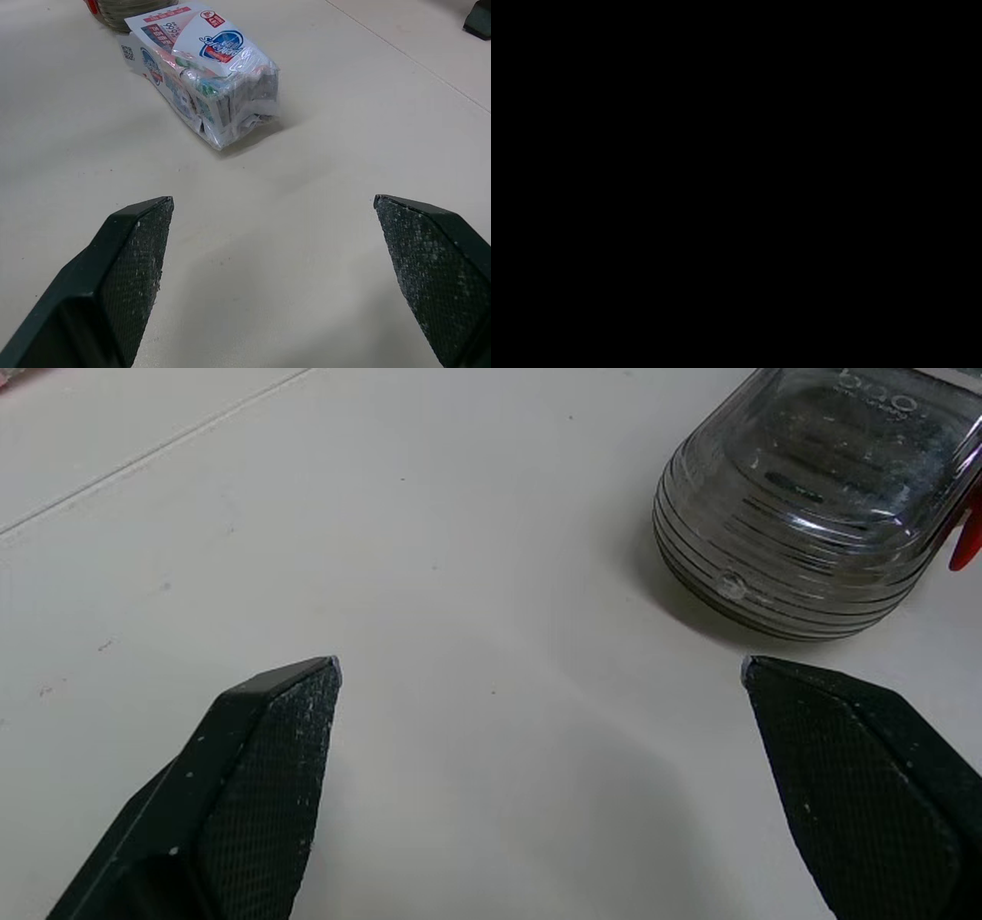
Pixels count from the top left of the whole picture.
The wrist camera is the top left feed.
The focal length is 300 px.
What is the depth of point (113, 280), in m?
0.061
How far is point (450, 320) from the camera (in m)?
0.066
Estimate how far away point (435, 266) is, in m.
0.071
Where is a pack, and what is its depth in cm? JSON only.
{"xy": [201, 67], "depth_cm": 16.0}
